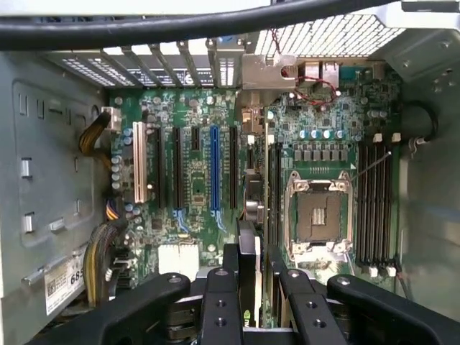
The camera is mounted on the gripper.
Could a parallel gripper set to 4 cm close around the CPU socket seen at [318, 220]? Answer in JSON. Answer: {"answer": false}
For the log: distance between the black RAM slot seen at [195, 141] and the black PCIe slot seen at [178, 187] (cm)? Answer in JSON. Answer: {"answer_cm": 5.4}
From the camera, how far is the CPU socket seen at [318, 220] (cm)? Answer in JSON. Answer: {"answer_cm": 31.8}
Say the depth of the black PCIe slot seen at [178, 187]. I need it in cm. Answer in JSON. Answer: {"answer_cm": 31.0}
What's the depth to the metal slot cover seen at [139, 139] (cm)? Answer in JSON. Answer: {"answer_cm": 30.0}
